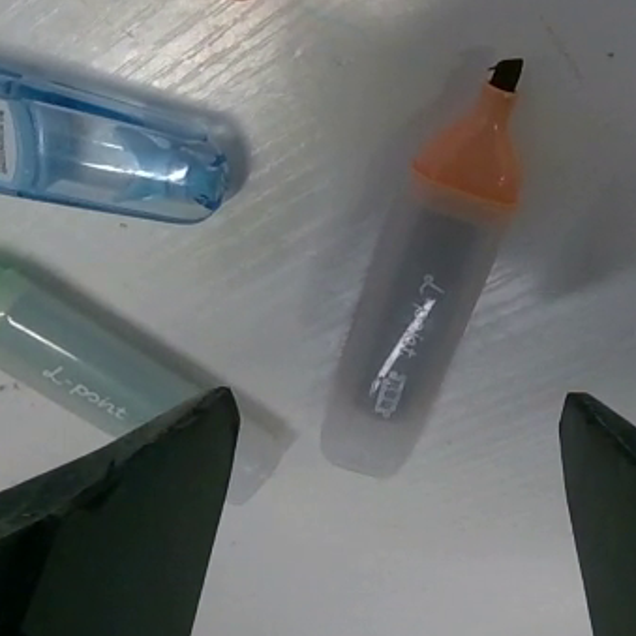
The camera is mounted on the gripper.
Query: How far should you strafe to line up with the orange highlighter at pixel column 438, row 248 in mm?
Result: right 9 mm
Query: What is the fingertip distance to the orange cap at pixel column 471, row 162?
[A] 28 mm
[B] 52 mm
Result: [B] 52 mm
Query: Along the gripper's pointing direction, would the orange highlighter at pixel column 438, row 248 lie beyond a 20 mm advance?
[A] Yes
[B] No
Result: [A] Yes
